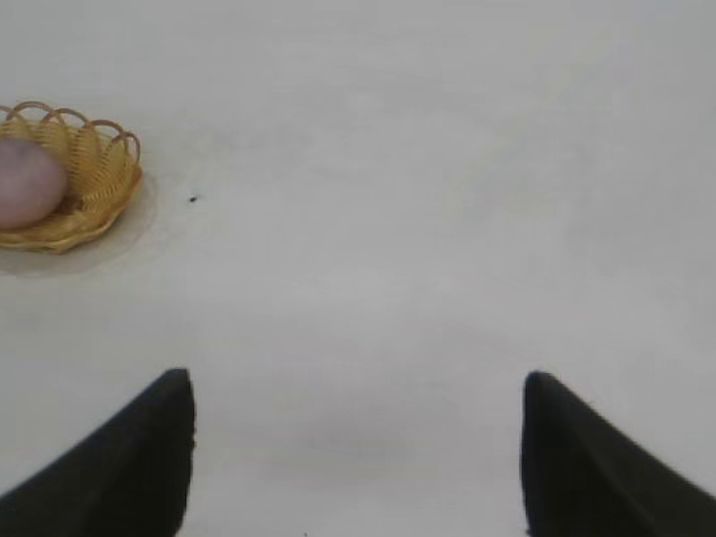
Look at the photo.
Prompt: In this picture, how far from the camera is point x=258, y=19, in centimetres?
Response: About 57.0 cm.

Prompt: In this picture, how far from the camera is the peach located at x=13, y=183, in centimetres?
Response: About 39.4 cm.

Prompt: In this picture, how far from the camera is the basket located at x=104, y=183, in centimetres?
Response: About 42.8 cm.

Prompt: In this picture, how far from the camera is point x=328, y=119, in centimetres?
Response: About 47.9 cm.

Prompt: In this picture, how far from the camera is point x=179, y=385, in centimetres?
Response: About 11.3 cm.

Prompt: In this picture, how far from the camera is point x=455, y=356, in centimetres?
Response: About 36.0 cm.

